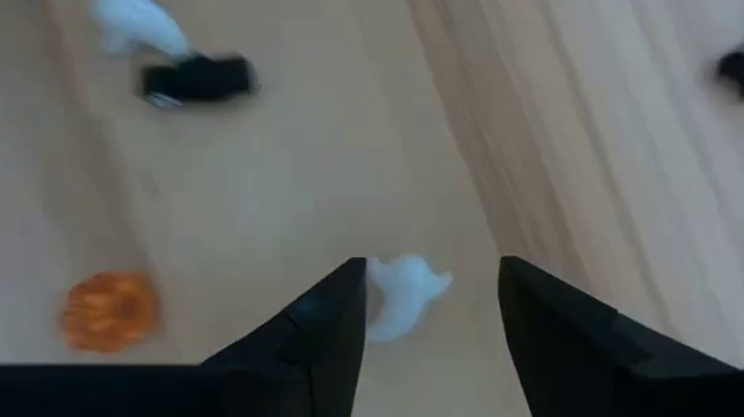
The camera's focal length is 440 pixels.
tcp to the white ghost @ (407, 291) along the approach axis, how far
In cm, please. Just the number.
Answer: 3.6
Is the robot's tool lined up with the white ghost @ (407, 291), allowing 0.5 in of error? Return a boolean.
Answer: False
